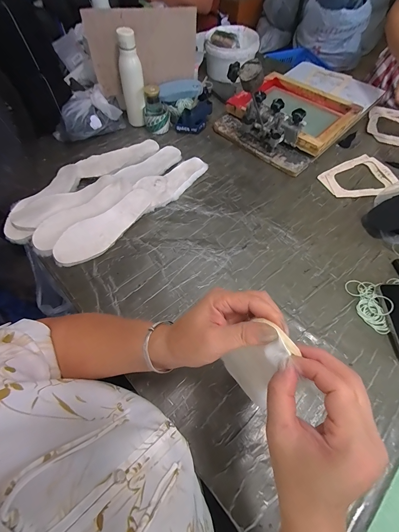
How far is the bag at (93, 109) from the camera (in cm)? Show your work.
Edge pixels: (53, 133), (122, 114)
Real size ≈ 23.4 cm
Apparent size = √((122 - 53)² + (133 - 114)²) = 72 px
Focal length ≈ 240 px
Distance from the camera = focal length · real size / apparent size = 240 · 23.4 / 72 = 78.0 cm
